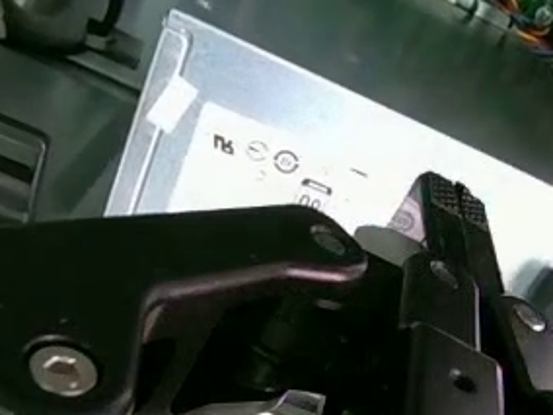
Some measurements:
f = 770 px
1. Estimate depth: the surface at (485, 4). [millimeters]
319 millimeters.
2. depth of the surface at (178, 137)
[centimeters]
21.5 centimeters.
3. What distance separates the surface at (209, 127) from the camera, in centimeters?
21.1 centimeters.
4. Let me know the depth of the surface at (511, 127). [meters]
0.229 meters.
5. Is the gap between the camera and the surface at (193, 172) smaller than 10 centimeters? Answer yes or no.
No.
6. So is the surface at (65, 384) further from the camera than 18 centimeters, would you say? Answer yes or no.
No.
